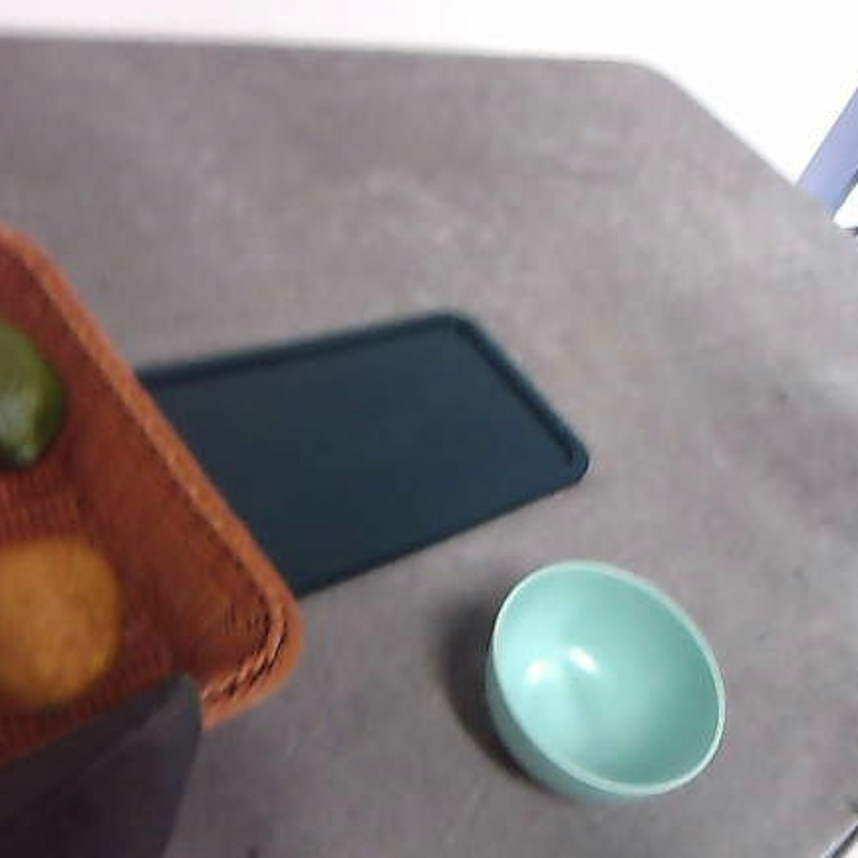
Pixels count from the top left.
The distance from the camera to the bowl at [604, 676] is 48 cm.
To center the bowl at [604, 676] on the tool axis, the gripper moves 3 cm to the right and 20 cm down.
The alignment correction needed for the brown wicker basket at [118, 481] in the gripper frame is 19 cm to the left and 7 cm down.
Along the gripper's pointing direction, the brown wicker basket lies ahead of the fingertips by 28 cm.
